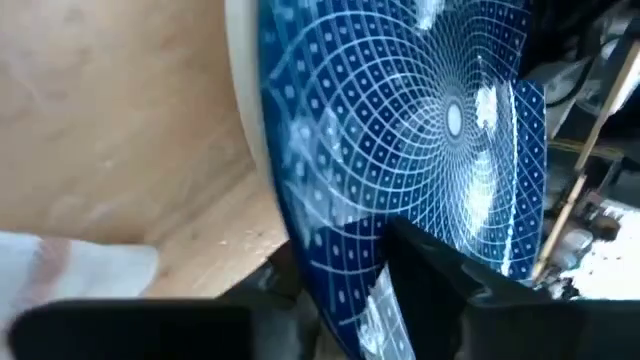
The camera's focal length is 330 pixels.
The dark blue plate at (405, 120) sits 0.112 metres from the camera.
Aiming the tool tip at the dark blue plate without moving forward requires 0.019 metres right and 0.036 metres up.
